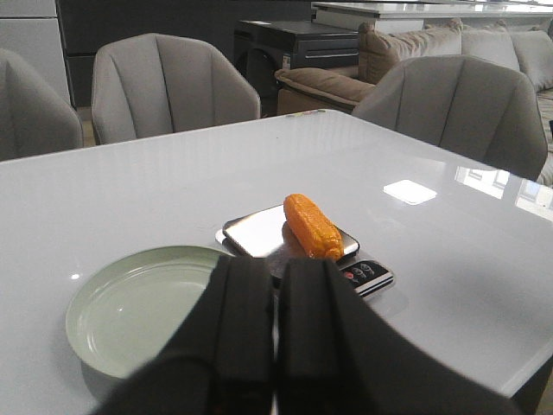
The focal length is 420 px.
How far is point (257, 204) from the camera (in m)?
0.692
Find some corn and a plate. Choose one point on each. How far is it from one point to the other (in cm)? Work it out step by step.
Corn: at (320, 238), depth ≈ 48.0 cm
Plate: at (131, 306), depth ≈ 45.7 cm
Gap across the image ≈ 21.6 cm
Depth gap = 48.0 - 45.7 = 2.3 cm
Straight-line distance = √(gap across the image² + depth gap²) = √(21.6² + 2.3²) = 21.7 cm
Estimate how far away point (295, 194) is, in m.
0.573
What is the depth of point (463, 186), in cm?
80.3
